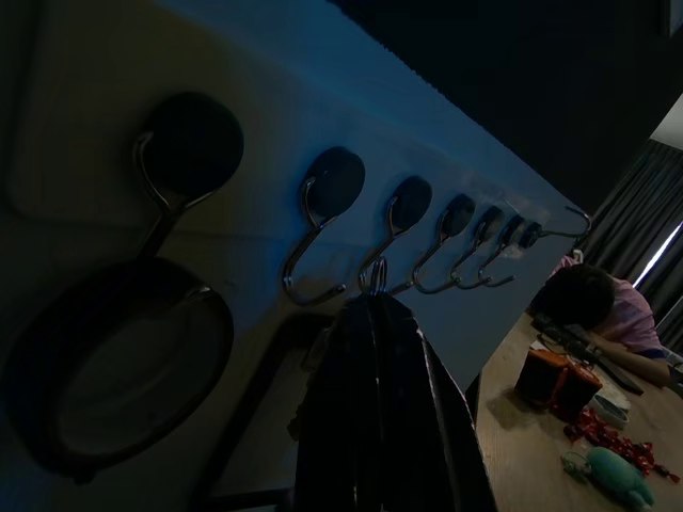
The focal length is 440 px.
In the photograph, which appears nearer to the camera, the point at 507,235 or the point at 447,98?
the point at 447,98

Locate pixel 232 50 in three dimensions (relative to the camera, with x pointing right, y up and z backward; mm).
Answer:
(-19, 34, -72)

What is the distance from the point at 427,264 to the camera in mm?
171

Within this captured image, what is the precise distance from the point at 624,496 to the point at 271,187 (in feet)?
2.526

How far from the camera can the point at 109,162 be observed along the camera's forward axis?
0.072 meters

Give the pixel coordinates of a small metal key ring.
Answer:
(374,280)

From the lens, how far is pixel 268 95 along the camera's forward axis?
0.261 feet

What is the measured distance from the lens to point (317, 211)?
105 mm

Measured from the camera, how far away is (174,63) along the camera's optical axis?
69 millimetres

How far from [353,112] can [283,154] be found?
0.067ft

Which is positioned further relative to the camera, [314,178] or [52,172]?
[314,178]

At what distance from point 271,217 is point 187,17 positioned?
0.153ft

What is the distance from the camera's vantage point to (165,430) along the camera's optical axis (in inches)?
4.25

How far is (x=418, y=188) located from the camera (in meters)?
0.132

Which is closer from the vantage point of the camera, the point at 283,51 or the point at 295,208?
the point at 283,51

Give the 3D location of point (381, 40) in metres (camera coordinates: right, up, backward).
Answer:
(0.009, 0.051, -0.103)

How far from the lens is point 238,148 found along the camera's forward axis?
0.079 metres

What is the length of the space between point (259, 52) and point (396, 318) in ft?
0.189
